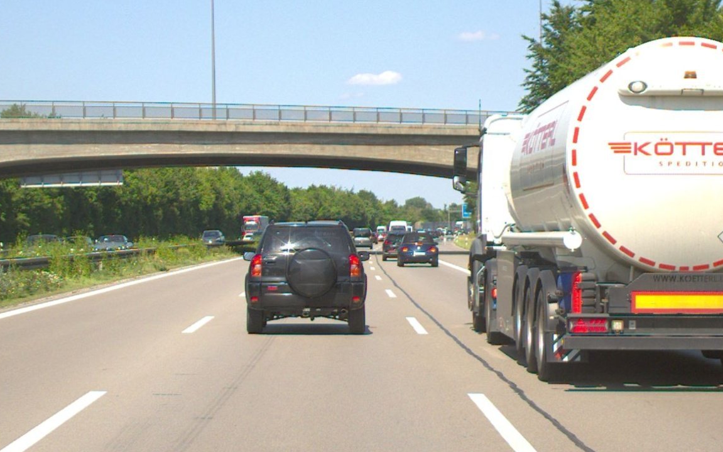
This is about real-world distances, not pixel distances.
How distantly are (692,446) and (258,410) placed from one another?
4.19m

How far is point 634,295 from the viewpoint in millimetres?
19723

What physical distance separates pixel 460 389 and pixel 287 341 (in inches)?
317

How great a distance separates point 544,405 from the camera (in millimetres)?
18806

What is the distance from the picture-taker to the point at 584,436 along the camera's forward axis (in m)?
16.1

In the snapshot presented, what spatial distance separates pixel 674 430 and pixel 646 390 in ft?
12.2

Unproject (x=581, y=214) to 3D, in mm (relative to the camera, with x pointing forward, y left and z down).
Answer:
(21840, -2229, -117)

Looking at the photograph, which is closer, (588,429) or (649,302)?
(588,429)

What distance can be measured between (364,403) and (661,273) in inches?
138

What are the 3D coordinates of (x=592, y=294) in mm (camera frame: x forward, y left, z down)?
(20033, -2154, 630)

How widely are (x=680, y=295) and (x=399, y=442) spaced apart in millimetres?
4838

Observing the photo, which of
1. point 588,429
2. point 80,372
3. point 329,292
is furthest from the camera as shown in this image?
point 329,292

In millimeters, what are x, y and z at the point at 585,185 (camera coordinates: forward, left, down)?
(20869, -2166, -394)

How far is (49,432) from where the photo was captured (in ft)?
52.0

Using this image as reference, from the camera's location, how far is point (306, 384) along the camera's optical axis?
20774 millimetres

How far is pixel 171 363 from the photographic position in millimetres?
23849

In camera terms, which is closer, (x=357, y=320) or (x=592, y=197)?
(x=592, y=197)

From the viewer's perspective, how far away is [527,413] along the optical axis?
59.1 feet

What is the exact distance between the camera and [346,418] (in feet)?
56.6

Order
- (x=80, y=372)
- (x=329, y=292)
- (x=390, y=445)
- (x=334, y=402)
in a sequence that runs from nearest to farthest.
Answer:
(x=390, y=445)
(x=334, y=402)
(x=80, y=372)
(x=329, y=292)

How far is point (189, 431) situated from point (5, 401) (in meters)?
3.02

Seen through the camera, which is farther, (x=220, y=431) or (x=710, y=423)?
(x=710, y=423)

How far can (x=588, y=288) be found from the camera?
2013 cm
